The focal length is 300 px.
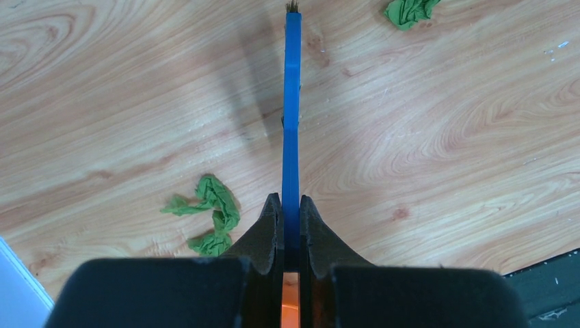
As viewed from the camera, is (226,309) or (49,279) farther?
(49,279)

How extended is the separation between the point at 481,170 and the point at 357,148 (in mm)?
123

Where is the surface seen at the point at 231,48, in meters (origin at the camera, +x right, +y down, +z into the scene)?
(-0.050, -0.093, 0.233)

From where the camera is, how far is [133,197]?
0.262 metres

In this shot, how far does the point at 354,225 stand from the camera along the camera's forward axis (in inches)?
11.20

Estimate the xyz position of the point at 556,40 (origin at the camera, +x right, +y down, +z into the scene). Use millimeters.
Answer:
(220, -107, 247)

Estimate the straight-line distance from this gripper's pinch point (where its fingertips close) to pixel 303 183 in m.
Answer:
0.120

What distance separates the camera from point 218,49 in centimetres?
23.3

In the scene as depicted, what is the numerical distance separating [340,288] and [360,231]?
0.266 meters

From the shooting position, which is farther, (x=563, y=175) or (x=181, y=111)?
(x=563, y=175)

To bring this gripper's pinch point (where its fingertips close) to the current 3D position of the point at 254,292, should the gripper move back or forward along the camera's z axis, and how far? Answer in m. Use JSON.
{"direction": "back", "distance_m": 0.110}

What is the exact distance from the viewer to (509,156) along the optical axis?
0.901ft

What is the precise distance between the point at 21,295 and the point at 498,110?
1.574 ft

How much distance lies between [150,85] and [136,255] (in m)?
0.159

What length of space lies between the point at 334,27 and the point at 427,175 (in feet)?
0.510

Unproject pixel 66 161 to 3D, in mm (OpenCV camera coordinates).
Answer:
(-195, -5, 249)

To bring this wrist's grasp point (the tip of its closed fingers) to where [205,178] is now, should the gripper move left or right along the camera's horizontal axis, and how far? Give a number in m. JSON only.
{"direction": "left", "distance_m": 0.077}

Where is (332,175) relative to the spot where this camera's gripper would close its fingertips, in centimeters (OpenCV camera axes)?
(3.5, -1.0, 11.9)

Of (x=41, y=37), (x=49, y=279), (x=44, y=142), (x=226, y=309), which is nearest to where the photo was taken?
(x=226, y=309)

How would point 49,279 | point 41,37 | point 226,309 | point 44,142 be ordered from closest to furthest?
1. point 226,309
2. point 41,37
3. point 44,142
4. point 49,279

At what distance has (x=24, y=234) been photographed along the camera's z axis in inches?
10.44

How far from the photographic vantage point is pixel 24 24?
219 millimetres

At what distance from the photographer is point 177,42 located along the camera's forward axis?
0.229m

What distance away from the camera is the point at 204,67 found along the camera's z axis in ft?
0.773

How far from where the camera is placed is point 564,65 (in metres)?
0.253

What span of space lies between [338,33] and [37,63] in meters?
0.236

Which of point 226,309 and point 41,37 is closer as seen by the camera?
point 226,309
